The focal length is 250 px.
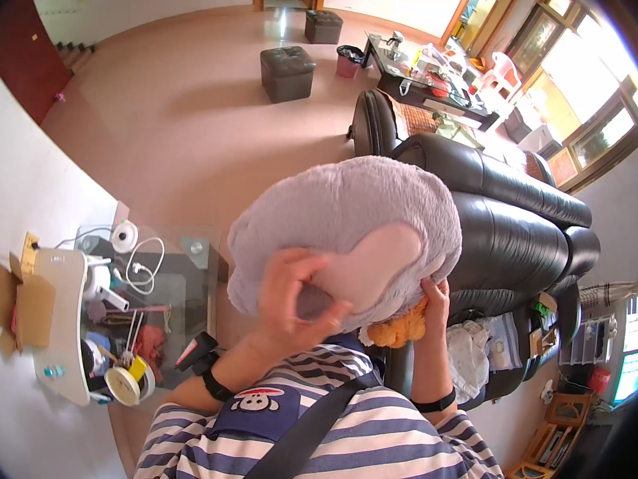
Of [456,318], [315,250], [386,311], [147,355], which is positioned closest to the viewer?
[315,250]

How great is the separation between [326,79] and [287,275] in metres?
2.210

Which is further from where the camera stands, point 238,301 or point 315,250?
point 238,301

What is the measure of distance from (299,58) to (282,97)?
354 mm

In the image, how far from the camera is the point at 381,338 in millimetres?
338

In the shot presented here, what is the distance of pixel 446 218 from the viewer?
270 millimetres

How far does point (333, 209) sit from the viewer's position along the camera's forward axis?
0.257m

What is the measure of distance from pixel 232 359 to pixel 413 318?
26.8 cm

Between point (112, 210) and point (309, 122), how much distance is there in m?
1.559

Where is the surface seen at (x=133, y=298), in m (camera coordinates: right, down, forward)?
(-0.821, 0.270, 0.837)

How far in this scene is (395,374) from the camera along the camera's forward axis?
0.772 meters

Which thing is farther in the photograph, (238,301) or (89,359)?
(89,359)

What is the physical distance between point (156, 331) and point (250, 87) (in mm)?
1887

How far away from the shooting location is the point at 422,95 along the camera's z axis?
1.823 metres

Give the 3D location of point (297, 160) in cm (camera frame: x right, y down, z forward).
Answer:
(-14.8, -57.2, 170.7)

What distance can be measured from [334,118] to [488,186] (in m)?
1.467

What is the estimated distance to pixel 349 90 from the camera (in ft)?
6.423

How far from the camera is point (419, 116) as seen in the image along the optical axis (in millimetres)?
1370

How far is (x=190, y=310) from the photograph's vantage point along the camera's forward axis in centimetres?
190.1

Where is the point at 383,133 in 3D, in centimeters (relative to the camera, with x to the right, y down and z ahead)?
(33.6, -53.6, 113.3)

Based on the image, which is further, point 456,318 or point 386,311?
point 456,318

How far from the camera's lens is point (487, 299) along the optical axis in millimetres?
938

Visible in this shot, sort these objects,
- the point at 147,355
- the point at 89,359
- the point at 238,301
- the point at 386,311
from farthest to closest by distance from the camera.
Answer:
1. the point at 147,355
2. the point at 89,359
3. the point at 238,301
4. the point at 386,311
